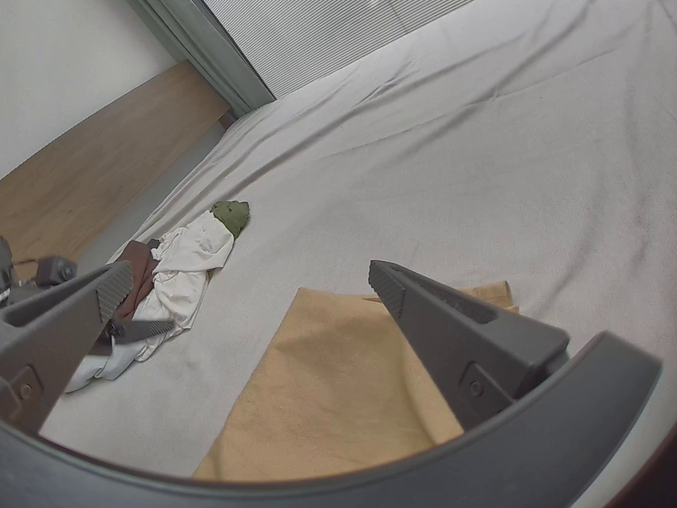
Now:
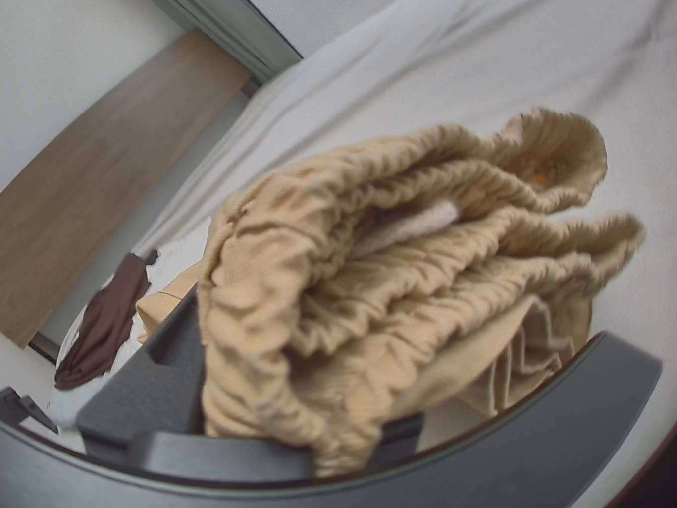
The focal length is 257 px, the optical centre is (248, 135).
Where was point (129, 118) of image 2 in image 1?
[124, 131]
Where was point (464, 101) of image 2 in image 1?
[382, 131]
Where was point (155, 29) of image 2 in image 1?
[151, 56]
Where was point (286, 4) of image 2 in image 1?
[266, 51]
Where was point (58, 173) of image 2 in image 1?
[55, 172]
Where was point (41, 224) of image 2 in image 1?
[34, 217]
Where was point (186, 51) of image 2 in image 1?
[177, 80]
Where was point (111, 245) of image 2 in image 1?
[100, 241]
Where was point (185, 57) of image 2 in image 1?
[176, 85]
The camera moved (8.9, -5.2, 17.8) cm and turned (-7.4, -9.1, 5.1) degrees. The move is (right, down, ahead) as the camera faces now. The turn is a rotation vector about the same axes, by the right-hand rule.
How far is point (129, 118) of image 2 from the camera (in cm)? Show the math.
Same point in image 1: (124, 131)
Lens distortion: too large to triangulate
Depth ≈ 95.6 cm
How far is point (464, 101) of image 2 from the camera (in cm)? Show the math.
Same point in image 1: (382, 131)
Lens distortion: too large to triangulate
Depth ≈ 21.2 cm
